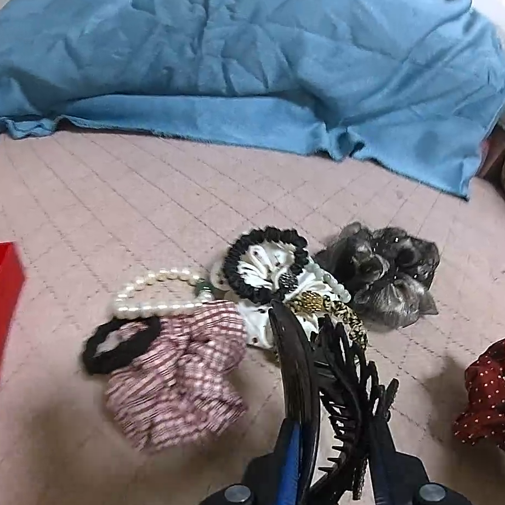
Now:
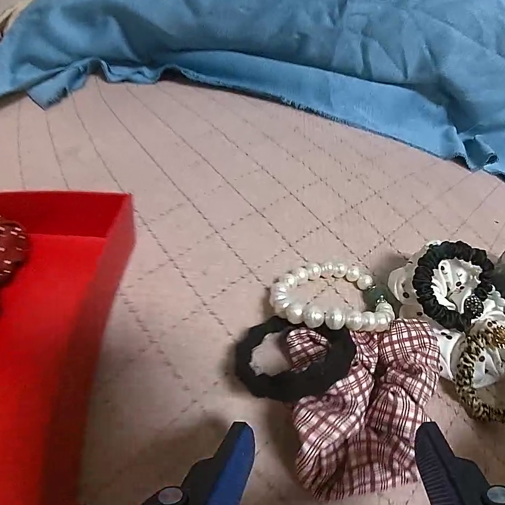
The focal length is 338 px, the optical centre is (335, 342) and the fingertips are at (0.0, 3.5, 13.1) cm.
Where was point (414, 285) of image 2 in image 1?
[224, 272]
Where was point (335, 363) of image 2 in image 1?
[139, 342]
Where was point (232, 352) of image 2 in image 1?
[84, 348]
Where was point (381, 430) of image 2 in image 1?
[179, 391]
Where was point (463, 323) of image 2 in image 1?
[274, 297]
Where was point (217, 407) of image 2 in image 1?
[74, 389]
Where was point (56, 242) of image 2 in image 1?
out of view
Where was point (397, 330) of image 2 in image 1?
[200, 310]
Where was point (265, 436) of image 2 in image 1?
[102, 406]
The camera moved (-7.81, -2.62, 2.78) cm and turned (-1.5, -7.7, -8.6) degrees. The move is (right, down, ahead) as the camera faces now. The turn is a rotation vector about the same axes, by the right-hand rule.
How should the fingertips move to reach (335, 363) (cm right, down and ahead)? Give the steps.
Match in image 1: (139, 342)
Lens distortion: too large to triangulate
Depth ≈ 13.7 cm
Right of the camera = (x - centre x) · depth / focal length = (335 - 335) · 13.7 / 338 = 0.0 cm
Down from the camera = (y - centre y) · depth / focal length = (363 - 342) · 13.7 / 338 = 0.9 cm
Offset = (right, down, depth) - fingertips = (0.0, 0.9, 13.7) - (0.0, 3.5, 13.1) = (0.0, -2.6, 0.6) cm
If I closed now, would that point be between the fingertips? no
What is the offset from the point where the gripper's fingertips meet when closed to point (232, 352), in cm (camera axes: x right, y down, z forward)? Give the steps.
Match in image 1: (84, 348)
Lens distortion: too large to triangulate
Depth ≈ 15.4 cm
Right of the camera ≈ -4.9 cm
Down from the camera ≈ 0.5 cm
Offset = (right, down, depth) - fingertips = (-4.9, 0.5, 15.4) - (0.0, 3.5, 13.1) = (-4.9, -3.0, 2.3) cm
If I closed now, would that point be between the fingertips? no
